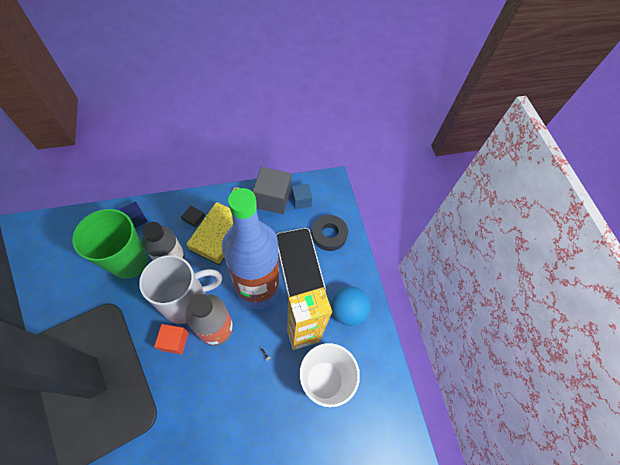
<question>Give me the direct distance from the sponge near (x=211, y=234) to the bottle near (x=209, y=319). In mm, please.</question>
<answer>201 millimeters</answer>
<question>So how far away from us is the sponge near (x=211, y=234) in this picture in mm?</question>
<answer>701 millimeters</answer>
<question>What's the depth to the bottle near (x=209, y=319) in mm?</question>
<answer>544 millimeters</answer>
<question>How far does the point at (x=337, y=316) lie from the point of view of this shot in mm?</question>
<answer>634 millimeters</answer>
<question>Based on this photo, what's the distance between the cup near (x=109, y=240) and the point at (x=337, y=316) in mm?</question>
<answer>414 millimeters</answer>
